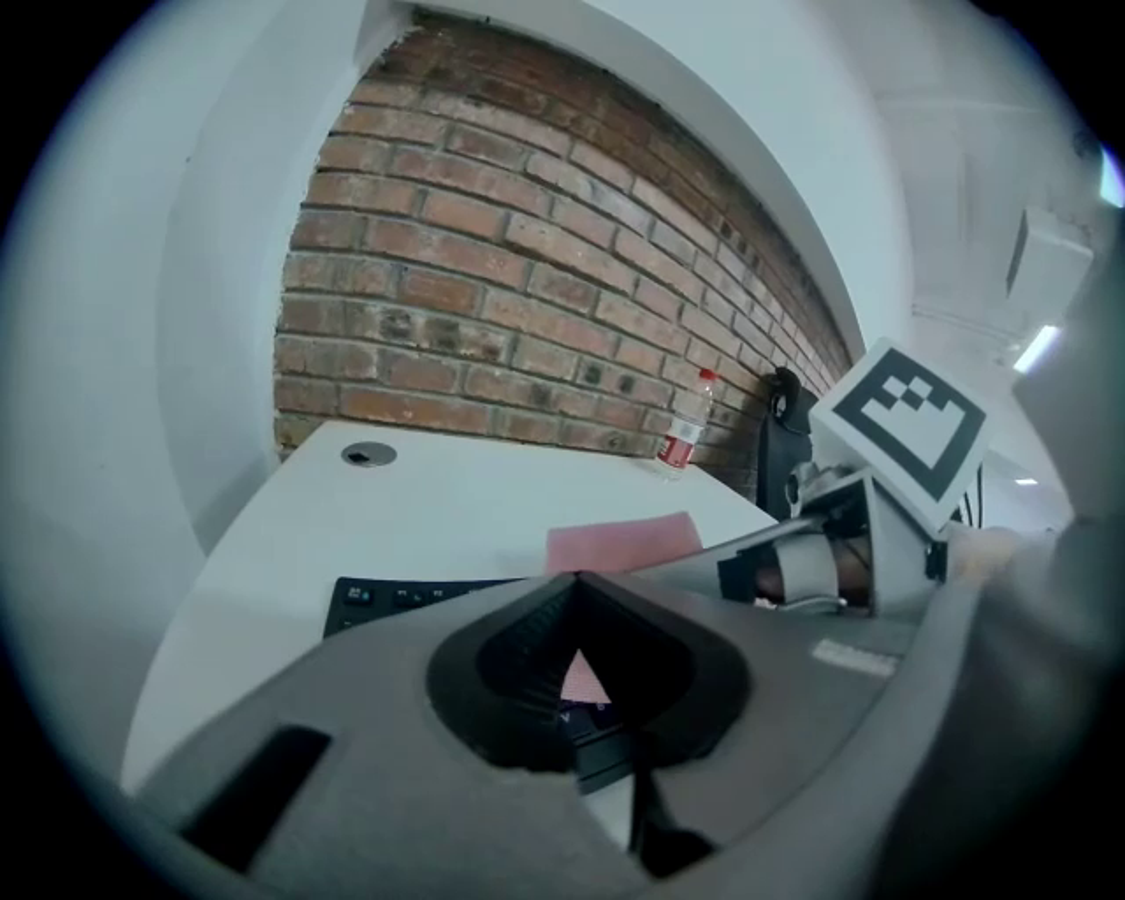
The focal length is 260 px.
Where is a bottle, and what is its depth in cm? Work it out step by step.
Position in the image: (689, 422)
Edges: (664, 476), (712, 372)
Size in pixels = √((712 - 664)² + (476 - 372)²) = 115 px
Actual size ≈ 21.6 cm
Distance from the camera = focal length × actual size / size in pixels = 260 × 21.6 / 115 = 48.8 cm
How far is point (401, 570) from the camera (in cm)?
16.9
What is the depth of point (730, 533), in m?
0.372
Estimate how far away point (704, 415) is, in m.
0.463
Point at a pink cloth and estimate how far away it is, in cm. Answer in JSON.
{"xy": [645, 542], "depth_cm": 14.1}
